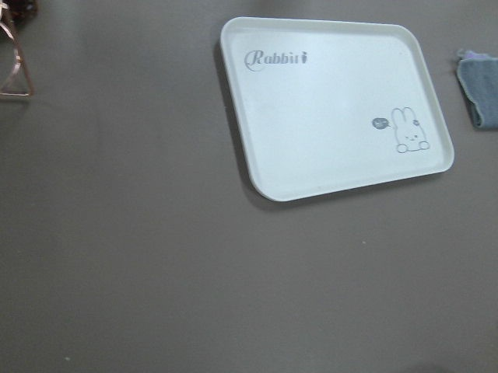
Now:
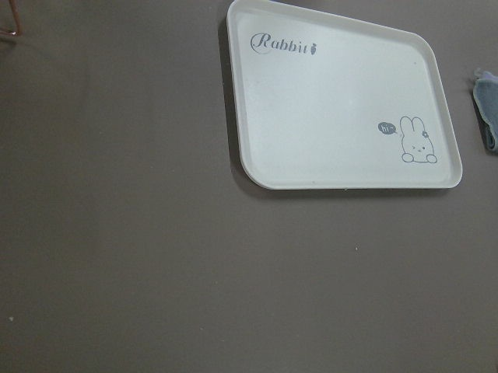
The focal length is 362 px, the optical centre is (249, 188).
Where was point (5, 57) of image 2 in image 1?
[23, 117]
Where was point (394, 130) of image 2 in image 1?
[387, 124]
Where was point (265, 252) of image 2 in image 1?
[284, 259]
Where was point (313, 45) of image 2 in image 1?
[304, 53]
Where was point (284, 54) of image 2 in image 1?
[277, 68]
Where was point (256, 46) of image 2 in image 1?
[250, 64]
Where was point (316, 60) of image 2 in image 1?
[308, 68]
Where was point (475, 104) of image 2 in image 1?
[459, 84]
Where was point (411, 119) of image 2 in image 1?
[401, 110]
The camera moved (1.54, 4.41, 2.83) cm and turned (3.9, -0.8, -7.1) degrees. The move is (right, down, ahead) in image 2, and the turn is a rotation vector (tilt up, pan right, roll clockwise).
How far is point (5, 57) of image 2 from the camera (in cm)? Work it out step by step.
In image 1: (23, 117)
Lens distortion: small
Without the rotation = (23, 117) rotated by (-3.9, 0.8, 7.1) degrees = (42, 116)
Parallax in y = 116 − 57 = 59 px
Pixels from centre = 116 − 188 = -72 px
Depth = (focal length × move down − pixels from centre × move ahead) / parallax = (362 × 4.41 − (-72) × 2.83) / 59 = (1596.42 − (-203.76)) / 59 = 1800.18 / 59 = 30.5 cm
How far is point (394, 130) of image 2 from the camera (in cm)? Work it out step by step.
In image 1: (387, 124)
Lens distortion: small
Without the rotation = (387, 124) rotated by (-3.9, 0.8, 7.1) degrees = (397, 167)
Parallax in y = 167 − 130 = 37 px
Pixels from centre = 167 − 188 = -21 px
Depth = (focal length × move down − pixels from centre × move ahead) / parallax = (362 × 4.41 − (-21) × 2.83) / 37 = (1596.42 − (-59.43)) / 37 = 1655.85 / 37 = 44.8 cm
